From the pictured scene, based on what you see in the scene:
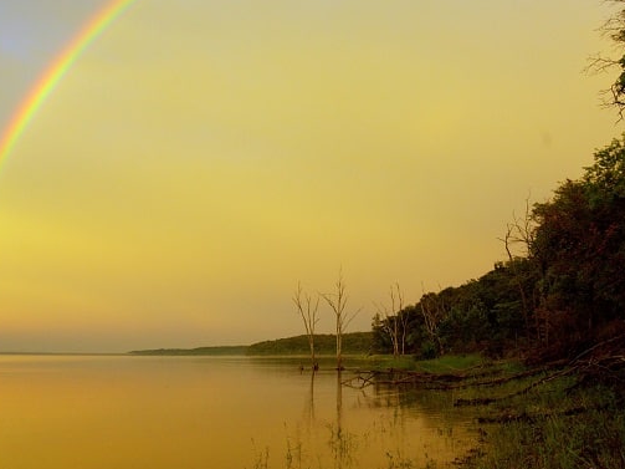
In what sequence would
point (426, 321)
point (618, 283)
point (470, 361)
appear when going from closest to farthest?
point (618, 283) < point (470, 361) < point (426, 321)

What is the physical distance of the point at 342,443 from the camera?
64.1ft

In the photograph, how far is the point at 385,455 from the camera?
17069mm

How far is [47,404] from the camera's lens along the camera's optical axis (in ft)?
116

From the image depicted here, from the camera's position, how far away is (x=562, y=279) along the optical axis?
1370 inches

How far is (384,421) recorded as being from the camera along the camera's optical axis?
81.9 feet

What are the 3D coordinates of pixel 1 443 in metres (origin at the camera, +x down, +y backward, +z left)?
(7.34, -21.22, 10.93)

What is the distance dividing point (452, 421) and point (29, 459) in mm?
14874

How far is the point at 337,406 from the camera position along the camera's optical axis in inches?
1292

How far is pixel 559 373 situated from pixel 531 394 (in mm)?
4255

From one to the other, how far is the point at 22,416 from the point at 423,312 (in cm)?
5841

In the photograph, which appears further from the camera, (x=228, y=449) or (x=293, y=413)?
(x=293, y=413)

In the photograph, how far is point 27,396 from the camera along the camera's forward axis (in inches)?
1628

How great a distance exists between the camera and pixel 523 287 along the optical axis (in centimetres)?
4747

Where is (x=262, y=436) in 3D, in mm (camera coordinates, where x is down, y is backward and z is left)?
(7284, -21987, 1813)

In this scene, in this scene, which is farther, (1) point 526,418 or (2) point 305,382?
(2) point 305,382

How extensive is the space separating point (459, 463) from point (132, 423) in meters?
16.2

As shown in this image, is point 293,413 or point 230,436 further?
point 293,413

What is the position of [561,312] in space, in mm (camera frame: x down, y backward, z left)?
(4214, -32822, -13355)

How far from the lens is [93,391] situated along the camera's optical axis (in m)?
46.2

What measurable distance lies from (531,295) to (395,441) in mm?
31850

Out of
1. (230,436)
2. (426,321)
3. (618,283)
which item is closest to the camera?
(230,436)

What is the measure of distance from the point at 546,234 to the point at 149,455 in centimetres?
2925
